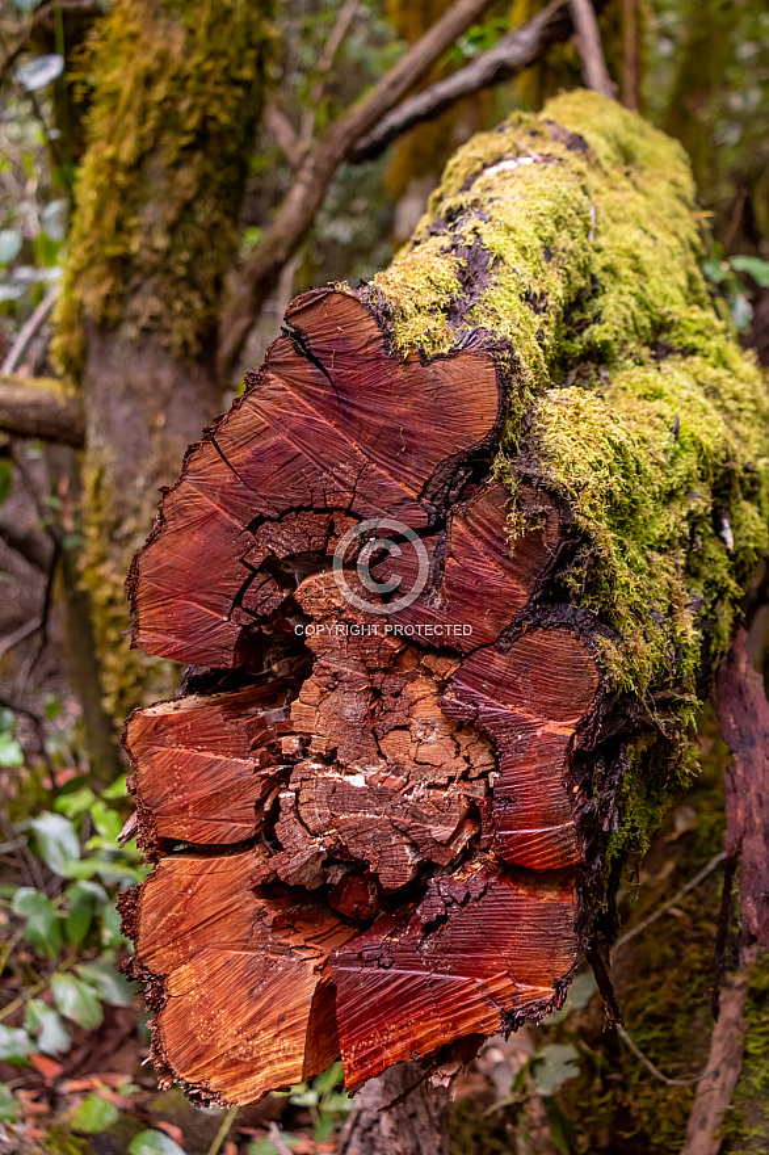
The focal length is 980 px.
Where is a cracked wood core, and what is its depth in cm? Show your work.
Pixel: (352, 722)
Endpoints: (345, 1076), (365, 309)
Apparent span = √((365 - 345)² + (1076 - 309)²) = 767 px
Real span ≈ 45.0 cm
Distance = focal length × real span / apparent span = 980 × 45.0 / 767 = 57.5 cm
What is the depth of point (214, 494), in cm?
58.8
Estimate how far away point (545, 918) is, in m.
0.537
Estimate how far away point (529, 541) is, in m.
0.550
